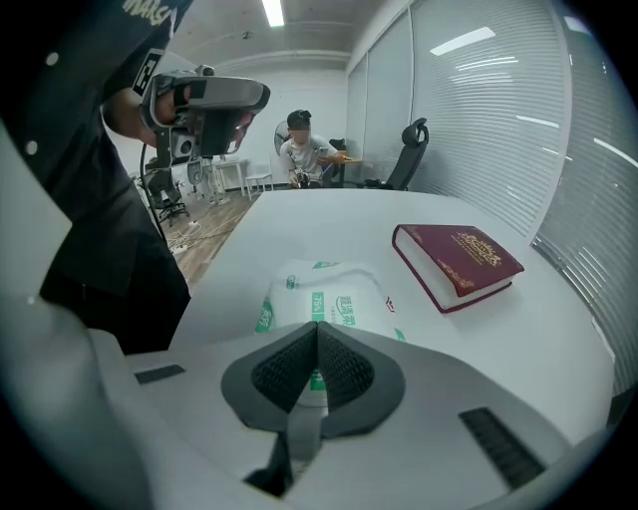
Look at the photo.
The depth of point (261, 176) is 2.56 m.
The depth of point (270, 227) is 0.32 m.
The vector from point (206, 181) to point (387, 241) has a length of 3.66 m.
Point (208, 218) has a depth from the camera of 2.13 m.
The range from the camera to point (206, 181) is 2.56 m.
